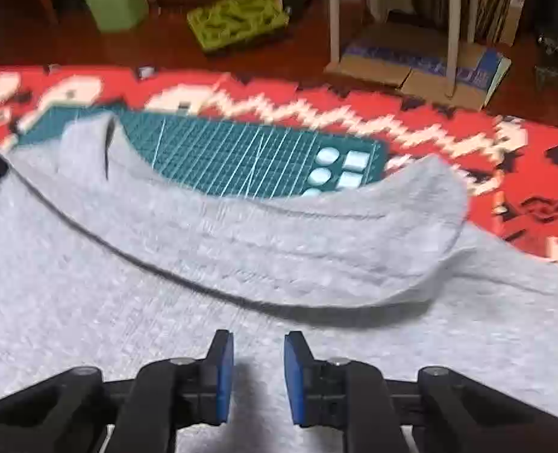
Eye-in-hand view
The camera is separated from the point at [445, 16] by 1.325 m.
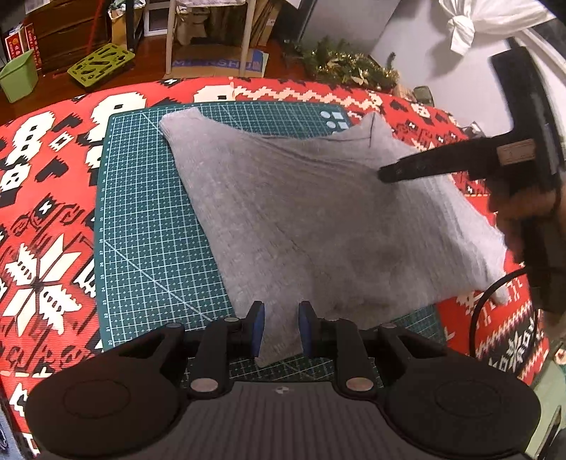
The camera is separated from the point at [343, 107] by 0.330 m.
